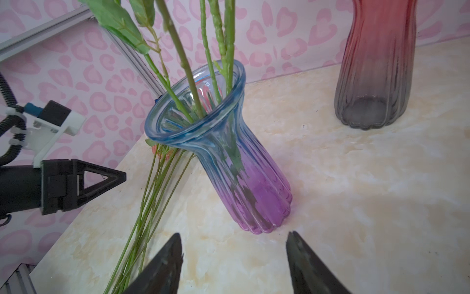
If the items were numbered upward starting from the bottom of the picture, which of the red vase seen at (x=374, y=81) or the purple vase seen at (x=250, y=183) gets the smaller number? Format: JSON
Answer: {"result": "the purple vase"}
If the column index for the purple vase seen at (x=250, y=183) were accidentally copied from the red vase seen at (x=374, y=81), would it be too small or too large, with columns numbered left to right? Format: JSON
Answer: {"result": "too large"}
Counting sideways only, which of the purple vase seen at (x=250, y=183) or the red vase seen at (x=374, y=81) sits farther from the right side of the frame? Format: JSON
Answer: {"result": "the purple vase"}
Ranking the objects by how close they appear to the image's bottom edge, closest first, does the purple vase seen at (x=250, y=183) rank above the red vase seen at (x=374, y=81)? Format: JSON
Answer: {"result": "yes"}
